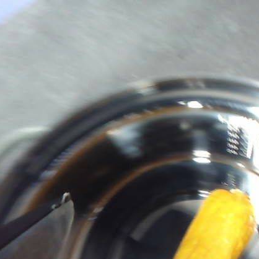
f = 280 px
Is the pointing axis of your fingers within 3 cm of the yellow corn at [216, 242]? Nope.
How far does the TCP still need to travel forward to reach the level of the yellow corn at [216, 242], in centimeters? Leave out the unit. 3.2
